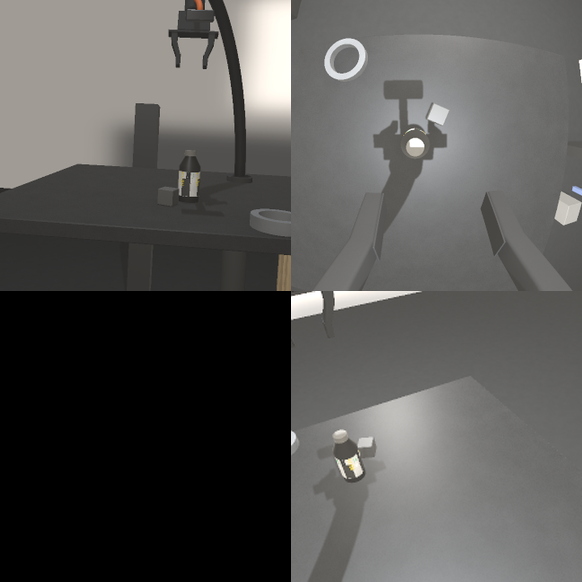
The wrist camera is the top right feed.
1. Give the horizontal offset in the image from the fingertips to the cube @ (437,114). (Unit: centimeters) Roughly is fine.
Right by 3cm
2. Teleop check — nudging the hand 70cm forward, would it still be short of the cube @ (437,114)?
No
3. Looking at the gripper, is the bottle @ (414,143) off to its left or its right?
Left
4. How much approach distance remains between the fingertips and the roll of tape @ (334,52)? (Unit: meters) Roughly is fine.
0.38m
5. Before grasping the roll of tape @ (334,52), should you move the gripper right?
No
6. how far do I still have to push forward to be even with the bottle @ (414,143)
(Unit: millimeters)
195mm
